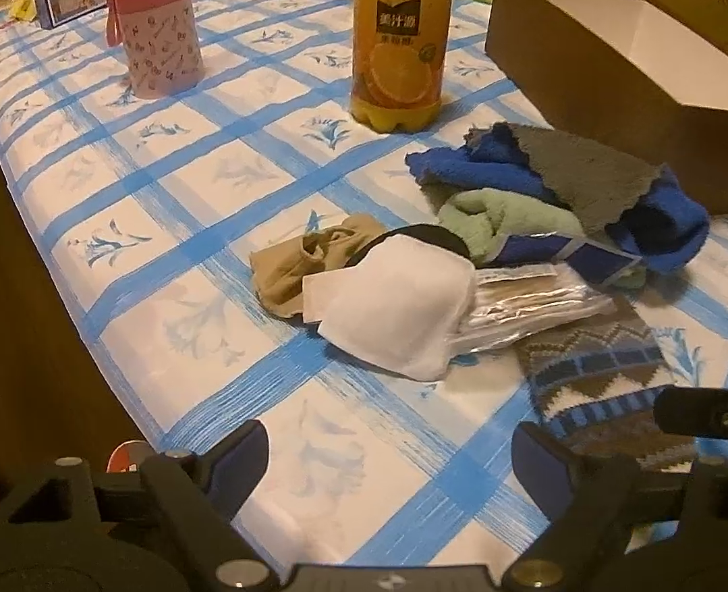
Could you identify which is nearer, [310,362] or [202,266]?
[310,362]

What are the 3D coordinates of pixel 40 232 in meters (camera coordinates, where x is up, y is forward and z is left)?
(0.056, 0.367, 0.279)

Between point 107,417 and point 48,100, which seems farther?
point 107,417

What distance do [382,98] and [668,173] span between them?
10.00 inches

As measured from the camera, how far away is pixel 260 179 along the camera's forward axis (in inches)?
15.61

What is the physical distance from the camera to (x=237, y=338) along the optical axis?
297mm

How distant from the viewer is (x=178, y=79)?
1.621ft

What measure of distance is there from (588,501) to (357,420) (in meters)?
0.20

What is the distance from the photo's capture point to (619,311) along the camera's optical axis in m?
0.29

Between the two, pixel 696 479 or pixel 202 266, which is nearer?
pixel 696 479

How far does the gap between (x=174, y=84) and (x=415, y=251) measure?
0.39 metres

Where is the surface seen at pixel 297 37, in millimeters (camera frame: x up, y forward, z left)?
(342, 602, 91)

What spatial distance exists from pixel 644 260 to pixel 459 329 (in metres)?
0.14

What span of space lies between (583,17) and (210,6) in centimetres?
58.2

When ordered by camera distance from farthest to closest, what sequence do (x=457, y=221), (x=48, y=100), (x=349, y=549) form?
1. (x=48, y=100)
2. (x=457, y=221)
3. (x=349, y=549)

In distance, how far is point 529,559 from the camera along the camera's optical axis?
0.06 meters

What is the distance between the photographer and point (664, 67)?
0.55 meters

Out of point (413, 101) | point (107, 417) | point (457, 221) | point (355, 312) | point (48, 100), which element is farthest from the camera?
point (107, 417)

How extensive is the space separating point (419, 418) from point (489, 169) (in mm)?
178

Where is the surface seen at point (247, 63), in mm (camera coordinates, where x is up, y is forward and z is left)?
(277, 547, 141)

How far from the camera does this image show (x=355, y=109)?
461 millimetres

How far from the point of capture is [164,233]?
35.4cm

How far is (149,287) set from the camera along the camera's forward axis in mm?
320
